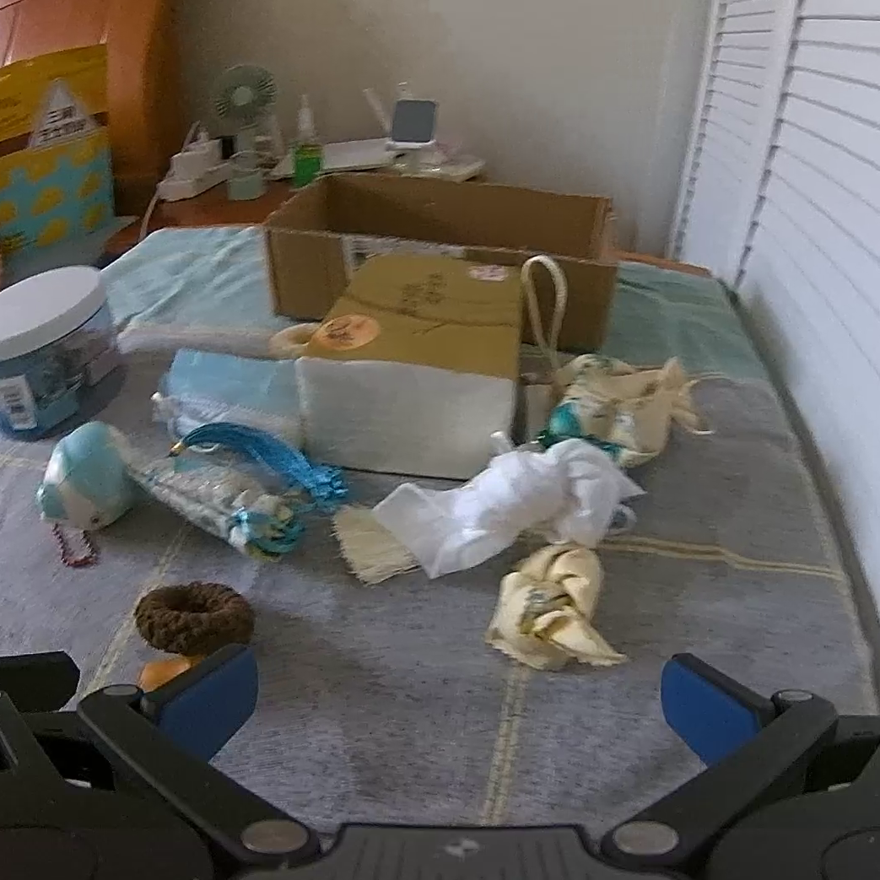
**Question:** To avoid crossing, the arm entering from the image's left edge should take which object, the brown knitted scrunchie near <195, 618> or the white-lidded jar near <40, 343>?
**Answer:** the white-lidded jar

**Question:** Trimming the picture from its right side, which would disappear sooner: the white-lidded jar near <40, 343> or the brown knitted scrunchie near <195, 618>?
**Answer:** the brown knitted scrunchie

